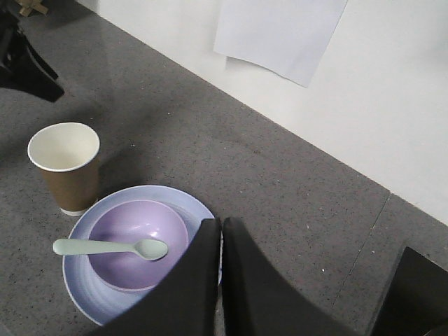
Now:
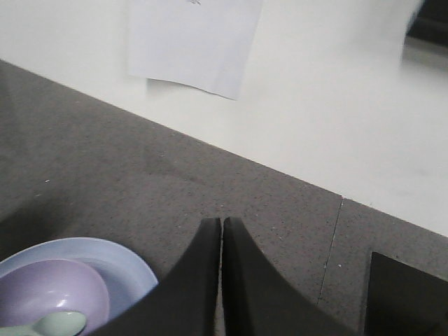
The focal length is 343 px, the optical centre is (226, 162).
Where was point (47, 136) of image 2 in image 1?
[140, 95]
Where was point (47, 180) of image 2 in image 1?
[140, 135]
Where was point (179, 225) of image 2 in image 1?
[241, 191]
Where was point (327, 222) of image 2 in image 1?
[370, 212]
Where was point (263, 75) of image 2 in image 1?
[338, 71]
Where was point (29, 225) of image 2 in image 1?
[126, 169]
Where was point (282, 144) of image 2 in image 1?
[342, 135]
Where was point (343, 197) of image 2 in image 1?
[391, 192]
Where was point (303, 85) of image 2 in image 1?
[374, 86]
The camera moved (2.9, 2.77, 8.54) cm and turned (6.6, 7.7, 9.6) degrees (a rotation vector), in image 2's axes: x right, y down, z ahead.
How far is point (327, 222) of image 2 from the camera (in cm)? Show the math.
Same point in image 1: (370, 212)
Lens distortion: small
Corrected for the turn = (370, 212) rotated by (-6.6, -7.7, -9.6) degrees = (330, 229)
Disparity in y = 229 - 222 = 7 px, too small to triangulate
Depth ≈ 55.8 cm
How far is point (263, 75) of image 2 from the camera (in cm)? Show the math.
Same point in image 1: (338, 71)
Lens distortion: small
Corrected for the turn = (338, 71) rotated by (-6.6, -7.7, -9.6) degrees = (274, 102)
Disparity in y = 102 - 75 = 27 px
Pixels from centre = 102 - 162 = -60 px
Depth = (focal length * move down - pixels from centre * move ahead) / disparity = (343 * 2.77 - (-60) * 8.54) / 27 = (950.11 - (-512.4)) / 27 = 1462.51 / 27 = 54.2 cm
